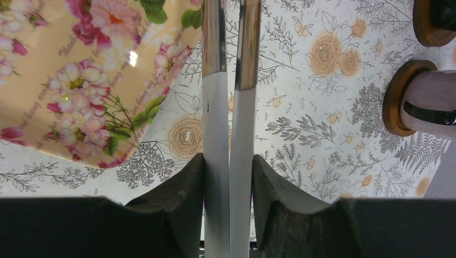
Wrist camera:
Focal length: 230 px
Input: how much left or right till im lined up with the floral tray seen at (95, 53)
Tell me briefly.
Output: 9.4 cm to the left, approximately.
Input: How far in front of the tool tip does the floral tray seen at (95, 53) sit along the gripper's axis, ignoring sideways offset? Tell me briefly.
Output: 6.5 cm more.
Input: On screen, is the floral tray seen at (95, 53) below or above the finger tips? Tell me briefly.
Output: In the picture, the floral tray seen at (95, 53) is above the finger tips.
